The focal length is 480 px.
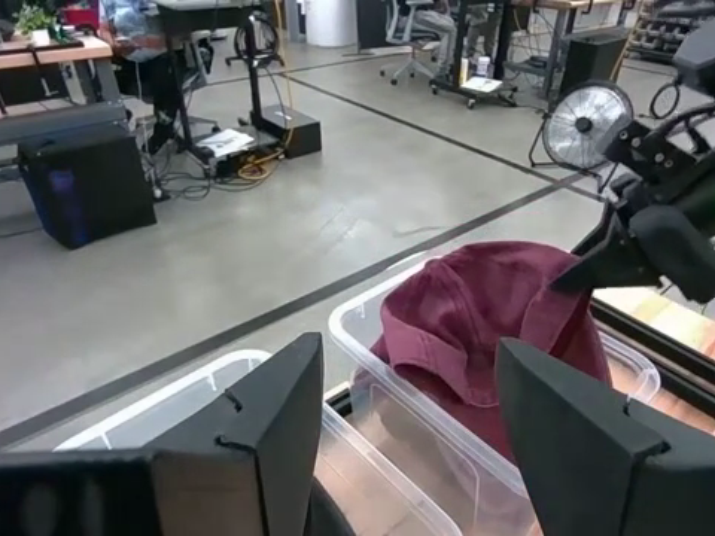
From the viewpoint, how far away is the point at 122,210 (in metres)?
2.573

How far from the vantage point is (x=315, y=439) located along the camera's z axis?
96mm

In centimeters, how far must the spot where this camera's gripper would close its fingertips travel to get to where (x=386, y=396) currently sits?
32.5

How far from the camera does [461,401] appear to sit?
38.1cm

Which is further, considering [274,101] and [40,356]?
[274,101]

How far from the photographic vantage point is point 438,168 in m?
3.402

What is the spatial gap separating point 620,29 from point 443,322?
5609mm

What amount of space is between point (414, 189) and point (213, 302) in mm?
1550

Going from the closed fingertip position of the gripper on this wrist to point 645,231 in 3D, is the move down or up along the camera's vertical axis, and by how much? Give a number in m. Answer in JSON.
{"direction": "up", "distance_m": 0.043}

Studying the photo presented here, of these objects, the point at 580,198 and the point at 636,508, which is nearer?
the point at 636,508

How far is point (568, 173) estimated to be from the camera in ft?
11.018

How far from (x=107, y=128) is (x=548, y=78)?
4024 mm

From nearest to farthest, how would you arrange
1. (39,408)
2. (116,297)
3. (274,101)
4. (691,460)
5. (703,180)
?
(691,460)
(703,180)
(39,408)
(116,297)
(274,101)

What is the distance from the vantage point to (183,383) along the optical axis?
1.297 feet

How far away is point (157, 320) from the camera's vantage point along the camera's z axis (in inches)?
80.21

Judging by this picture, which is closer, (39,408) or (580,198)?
(39,408)

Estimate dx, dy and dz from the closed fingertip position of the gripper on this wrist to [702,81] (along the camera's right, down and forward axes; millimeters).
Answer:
(202, -137, 184)

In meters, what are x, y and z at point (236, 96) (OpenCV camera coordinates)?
(-1.134, -1.611, 4.552)

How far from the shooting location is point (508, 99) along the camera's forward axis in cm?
466.4

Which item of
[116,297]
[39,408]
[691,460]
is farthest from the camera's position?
[116,297]

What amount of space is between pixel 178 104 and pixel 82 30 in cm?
71.2

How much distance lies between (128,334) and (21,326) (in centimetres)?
47.0

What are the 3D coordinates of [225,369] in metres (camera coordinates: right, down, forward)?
(-0.111, 0.086, 0.411)

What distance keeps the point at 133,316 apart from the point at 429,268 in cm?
191.5

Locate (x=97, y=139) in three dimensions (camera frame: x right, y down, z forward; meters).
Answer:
(-1.256, -0.623, 2.360)

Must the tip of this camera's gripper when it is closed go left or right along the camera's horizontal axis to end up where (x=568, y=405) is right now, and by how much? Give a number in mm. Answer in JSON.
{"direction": "right", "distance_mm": 20}

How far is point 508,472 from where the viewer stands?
32.4cm
